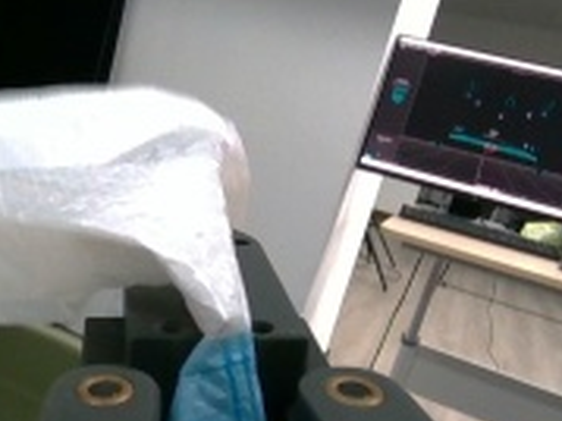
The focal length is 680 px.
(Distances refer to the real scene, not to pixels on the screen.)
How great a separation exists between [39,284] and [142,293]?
0.02 meters

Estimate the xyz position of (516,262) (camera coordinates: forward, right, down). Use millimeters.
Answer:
(1572, 479, 112)

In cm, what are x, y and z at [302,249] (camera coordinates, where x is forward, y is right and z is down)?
(191.0, 5.0, 10.8)

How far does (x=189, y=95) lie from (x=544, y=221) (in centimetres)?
95.1

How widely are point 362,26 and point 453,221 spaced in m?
0.53

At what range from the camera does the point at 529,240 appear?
1819 millimetres

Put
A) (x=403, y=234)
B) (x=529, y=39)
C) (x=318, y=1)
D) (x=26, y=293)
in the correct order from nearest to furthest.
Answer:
(x=26, y=293), (x=403, y=234), (x=318, y=1), (x=529, y=39)

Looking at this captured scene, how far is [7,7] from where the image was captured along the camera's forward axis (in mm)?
1498

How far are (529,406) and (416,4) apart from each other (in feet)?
3.55

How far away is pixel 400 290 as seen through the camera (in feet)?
13.56

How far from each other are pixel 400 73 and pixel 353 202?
0.38m

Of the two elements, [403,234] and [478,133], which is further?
[478,133]

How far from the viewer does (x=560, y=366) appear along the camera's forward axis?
11.821 feet

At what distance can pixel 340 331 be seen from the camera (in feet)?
9.97

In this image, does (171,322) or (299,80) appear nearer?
(171,322)

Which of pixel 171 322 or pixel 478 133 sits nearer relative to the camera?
pixel 171 322

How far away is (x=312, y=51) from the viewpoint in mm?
1819

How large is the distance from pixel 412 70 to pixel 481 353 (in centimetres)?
195.1

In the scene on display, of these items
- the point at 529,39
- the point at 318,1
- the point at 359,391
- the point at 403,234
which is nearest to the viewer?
the point at 359,391

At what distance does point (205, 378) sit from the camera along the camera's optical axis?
78 millimetres

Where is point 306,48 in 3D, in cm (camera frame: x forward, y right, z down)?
(181.9, 5.4, -41.2)

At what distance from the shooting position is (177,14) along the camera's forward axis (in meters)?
1.85

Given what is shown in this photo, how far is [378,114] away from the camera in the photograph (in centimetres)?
187.4
